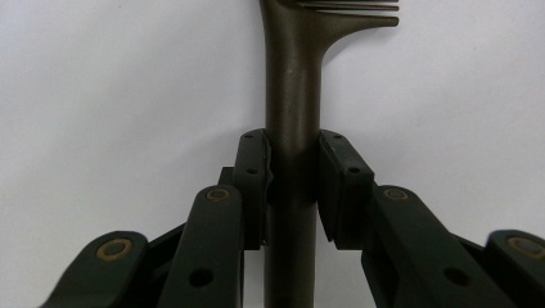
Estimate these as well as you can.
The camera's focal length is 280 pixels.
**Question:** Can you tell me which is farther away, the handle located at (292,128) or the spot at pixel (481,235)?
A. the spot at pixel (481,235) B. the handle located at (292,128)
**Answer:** A. the spot at pixel (481,235)

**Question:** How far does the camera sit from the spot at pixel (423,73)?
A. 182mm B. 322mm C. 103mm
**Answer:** C. 103mm

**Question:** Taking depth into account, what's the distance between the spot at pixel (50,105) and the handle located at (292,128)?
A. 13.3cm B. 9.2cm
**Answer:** B. 9.2cm

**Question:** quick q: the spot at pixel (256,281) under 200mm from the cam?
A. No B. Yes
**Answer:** B. Yes

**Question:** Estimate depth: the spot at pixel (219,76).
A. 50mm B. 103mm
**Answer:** B. 103mm

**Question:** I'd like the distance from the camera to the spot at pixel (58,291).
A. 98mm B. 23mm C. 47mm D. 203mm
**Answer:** C. 47mm

